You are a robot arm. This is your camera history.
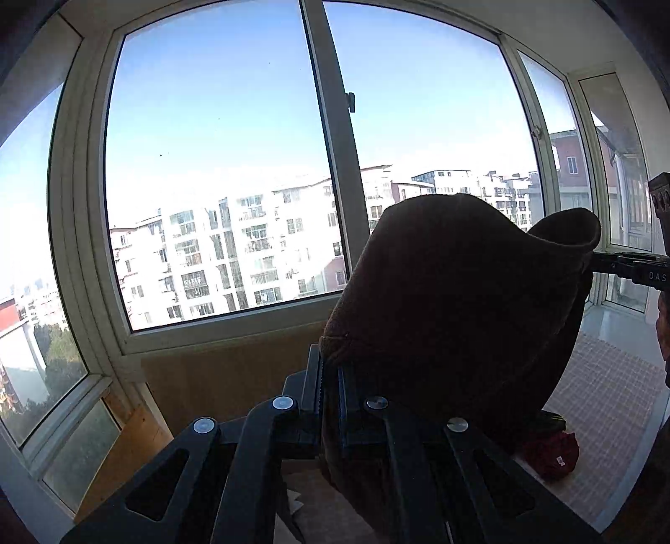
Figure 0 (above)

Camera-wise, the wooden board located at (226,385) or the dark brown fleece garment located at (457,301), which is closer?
dark brown fleece garment

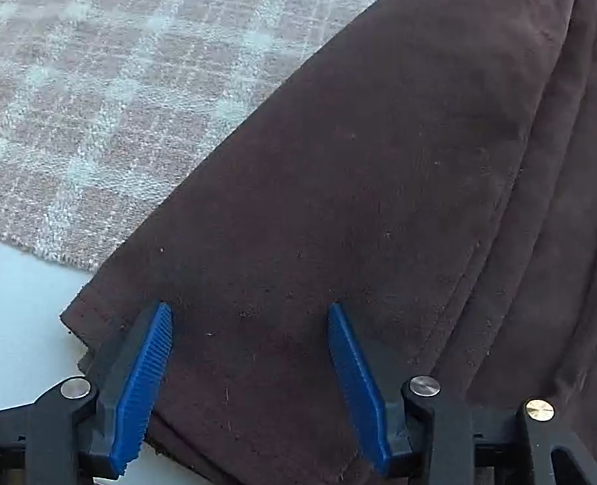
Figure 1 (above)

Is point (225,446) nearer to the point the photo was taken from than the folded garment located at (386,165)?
Yes.

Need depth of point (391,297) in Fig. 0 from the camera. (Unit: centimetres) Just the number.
10.7

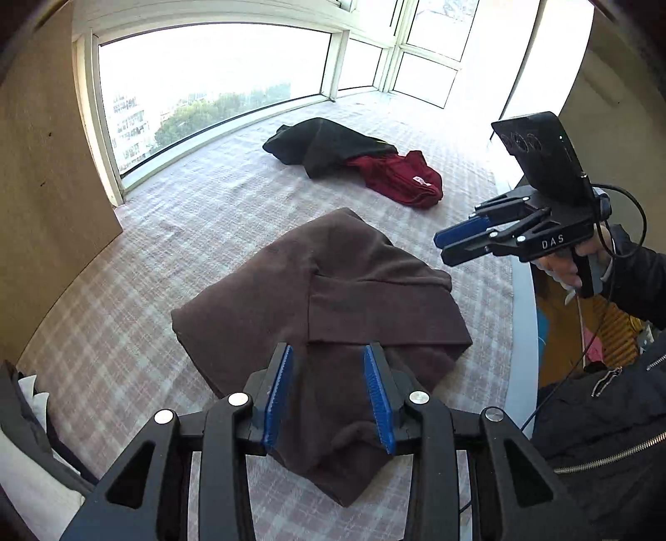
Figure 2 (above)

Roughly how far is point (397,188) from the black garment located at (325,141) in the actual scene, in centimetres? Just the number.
15.4

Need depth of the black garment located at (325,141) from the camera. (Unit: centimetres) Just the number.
41.3

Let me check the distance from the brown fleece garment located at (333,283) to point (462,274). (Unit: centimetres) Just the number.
22.9

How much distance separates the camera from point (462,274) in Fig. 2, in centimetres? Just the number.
35.2

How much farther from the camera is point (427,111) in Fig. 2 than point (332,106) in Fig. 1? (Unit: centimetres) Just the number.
88.1

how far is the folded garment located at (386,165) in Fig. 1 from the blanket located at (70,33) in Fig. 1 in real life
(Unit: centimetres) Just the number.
14.3

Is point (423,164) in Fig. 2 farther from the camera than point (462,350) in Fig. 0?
Yes.

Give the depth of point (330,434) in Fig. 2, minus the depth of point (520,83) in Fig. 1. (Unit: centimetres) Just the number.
2.9

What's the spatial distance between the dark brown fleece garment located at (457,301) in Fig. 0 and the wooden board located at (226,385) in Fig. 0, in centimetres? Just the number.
54.9

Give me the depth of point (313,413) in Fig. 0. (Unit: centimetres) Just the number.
7.5

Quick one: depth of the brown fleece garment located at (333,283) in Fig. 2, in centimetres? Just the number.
23.3

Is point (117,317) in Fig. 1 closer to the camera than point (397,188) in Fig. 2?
Yes.

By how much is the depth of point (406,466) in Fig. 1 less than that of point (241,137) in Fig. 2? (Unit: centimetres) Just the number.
42.1

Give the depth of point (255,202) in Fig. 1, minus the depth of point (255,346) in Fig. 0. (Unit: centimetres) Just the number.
-39.6

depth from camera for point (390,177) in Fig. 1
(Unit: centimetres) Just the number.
12.5

